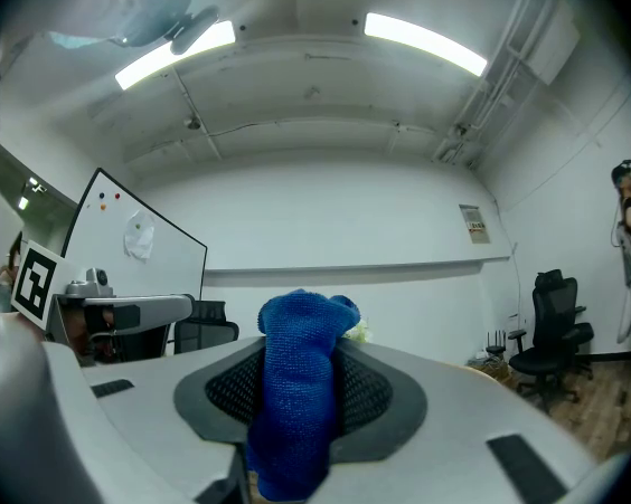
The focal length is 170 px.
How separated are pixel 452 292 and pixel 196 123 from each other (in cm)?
337.7

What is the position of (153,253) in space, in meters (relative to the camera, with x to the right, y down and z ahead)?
(-1.054, 0.000, 0.833)

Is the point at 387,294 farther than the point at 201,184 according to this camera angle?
No

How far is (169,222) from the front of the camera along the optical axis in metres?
1.005

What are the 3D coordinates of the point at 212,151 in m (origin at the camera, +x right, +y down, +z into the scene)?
(-1.392, -1.397, 1.882)

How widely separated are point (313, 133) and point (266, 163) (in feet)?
2.319

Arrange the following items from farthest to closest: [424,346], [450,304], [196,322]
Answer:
[450,304] > [424,346] > [196,322]

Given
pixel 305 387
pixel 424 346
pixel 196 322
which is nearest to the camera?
pixel 305 387

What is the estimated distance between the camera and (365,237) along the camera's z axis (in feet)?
5.382

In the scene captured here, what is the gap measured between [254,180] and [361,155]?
141.4 centimetres

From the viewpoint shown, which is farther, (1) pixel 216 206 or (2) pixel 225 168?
(2) pixel 225 168

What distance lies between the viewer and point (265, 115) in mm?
1657

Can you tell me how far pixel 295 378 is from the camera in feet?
0.244

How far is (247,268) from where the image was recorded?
150.9 centimetres

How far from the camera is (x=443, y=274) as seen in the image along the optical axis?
5.534ft

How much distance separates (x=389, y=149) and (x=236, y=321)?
2734 millimetres

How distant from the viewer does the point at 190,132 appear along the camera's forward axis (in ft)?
5.074

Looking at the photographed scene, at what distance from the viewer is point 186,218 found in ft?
5.527

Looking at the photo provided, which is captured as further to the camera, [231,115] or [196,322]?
[231,115]

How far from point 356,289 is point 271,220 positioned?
43.51 inches

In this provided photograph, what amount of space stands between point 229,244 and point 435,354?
2.413m

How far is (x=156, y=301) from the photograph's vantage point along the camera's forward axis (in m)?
0.103

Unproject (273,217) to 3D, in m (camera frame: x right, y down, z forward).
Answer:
(-0.431, -0.362, 1.694)
